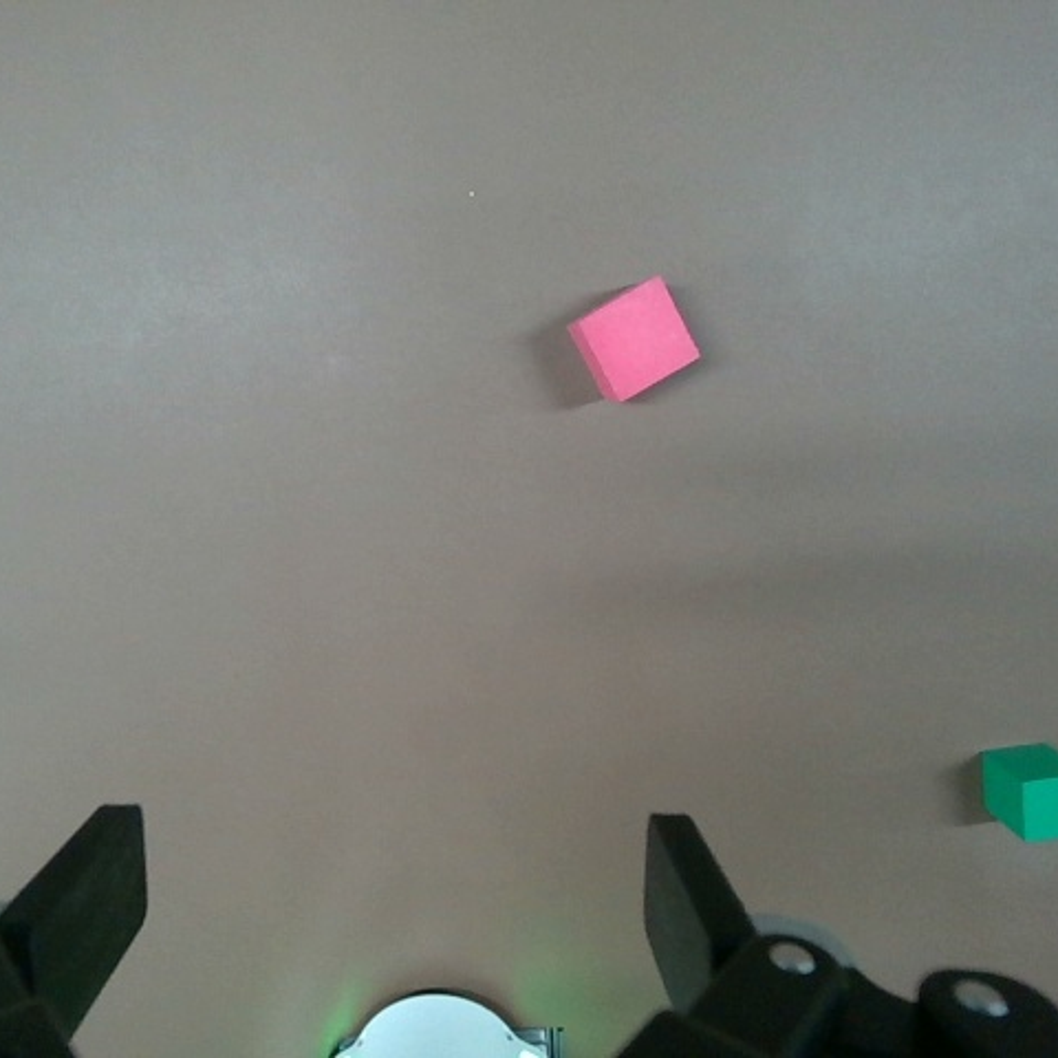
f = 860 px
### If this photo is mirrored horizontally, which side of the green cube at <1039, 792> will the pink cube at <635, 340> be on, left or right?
right

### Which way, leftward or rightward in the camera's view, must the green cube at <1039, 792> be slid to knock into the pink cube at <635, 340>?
leftward

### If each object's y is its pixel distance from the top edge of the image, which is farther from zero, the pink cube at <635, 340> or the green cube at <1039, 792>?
the green cube

